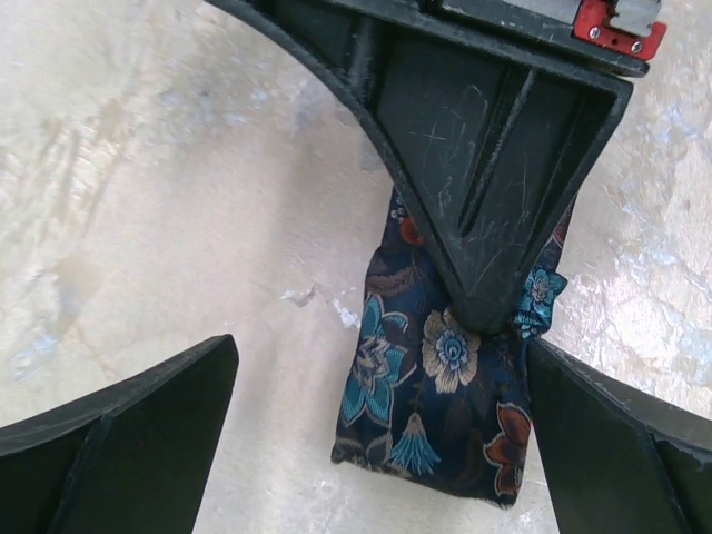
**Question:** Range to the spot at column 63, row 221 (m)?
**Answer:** 0.220

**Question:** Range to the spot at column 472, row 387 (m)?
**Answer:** 0.139

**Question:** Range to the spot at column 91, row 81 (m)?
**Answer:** 0.229

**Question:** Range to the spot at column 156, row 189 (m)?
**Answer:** 0.219

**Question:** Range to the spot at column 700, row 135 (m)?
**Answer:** 0.204

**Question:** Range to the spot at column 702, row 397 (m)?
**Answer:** 0.188

